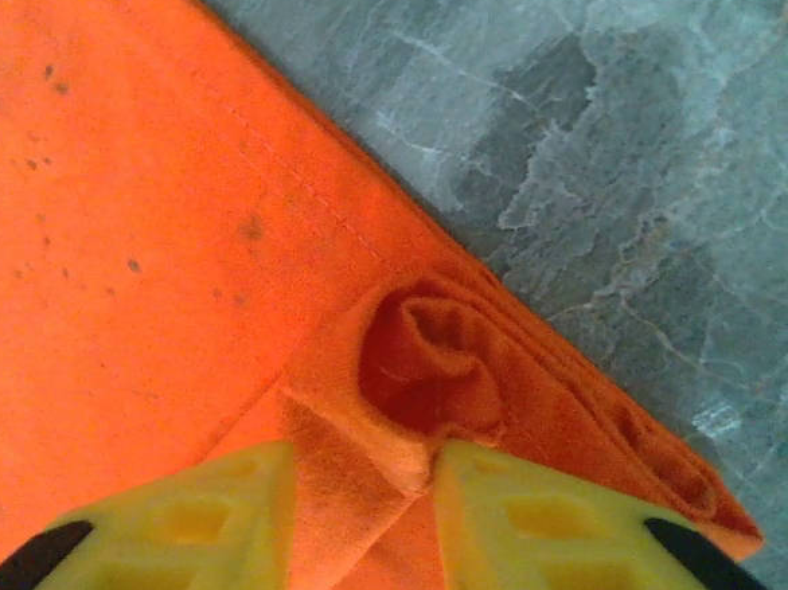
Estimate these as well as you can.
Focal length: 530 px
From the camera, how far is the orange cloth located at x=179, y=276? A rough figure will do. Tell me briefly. Looks like 0.13 meters.
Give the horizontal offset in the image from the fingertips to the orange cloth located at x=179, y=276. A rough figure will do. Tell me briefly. Approximately 0.04 meters to the left.
